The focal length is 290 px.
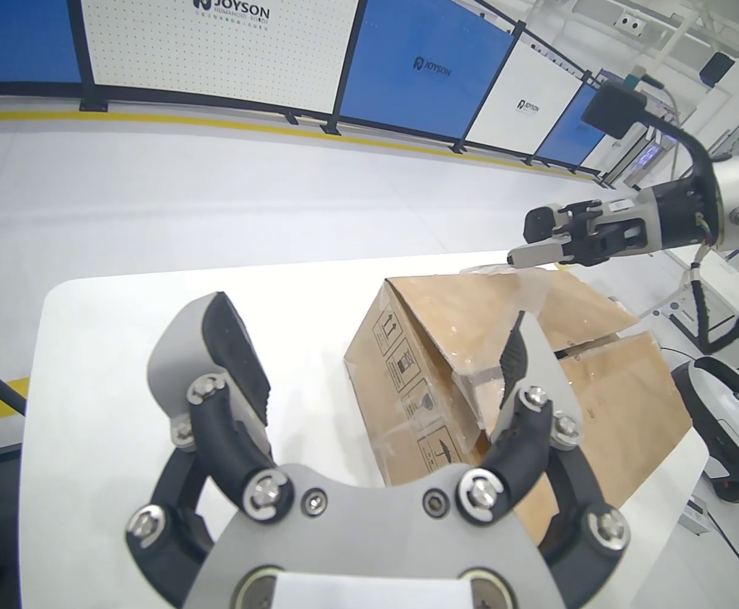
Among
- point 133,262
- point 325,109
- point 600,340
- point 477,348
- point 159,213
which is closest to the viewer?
point 477,348

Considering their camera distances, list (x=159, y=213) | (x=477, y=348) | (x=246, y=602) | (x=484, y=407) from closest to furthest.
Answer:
(x=246, y=602) → (x=484, y=407) → (x=477, y=348) → (x=159, y=213)

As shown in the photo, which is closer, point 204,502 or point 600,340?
point 204,502

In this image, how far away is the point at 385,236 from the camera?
169.6cm

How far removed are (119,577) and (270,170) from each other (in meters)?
1.852

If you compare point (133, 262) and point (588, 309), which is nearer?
point (588, 309)

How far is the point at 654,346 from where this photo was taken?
32.2 cm

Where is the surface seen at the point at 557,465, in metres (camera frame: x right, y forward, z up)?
(0.050, 0.075, -0.044)

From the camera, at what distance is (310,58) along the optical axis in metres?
1.853

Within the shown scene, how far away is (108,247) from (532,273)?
1402mm

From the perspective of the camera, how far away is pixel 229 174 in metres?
1.563

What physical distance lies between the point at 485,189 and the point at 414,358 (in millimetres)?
2868

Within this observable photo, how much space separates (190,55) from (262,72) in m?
0.420

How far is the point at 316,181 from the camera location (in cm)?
180.2

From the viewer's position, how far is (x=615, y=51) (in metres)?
4.155

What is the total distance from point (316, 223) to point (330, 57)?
1294 millimetres

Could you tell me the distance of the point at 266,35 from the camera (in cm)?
164.5

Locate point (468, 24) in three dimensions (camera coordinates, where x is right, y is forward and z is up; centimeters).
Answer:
(75.3, 205.1, 216.3)

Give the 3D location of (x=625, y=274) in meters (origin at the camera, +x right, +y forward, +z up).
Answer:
(2.433, 2.590, 0.280)

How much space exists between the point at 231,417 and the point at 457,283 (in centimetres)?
26.3

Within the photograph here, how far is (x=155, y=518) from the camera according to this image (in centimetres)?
6.2

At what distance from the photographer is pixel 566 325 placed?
0.959ft

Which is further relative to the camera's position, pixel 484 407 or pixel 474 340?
pixel 474 340
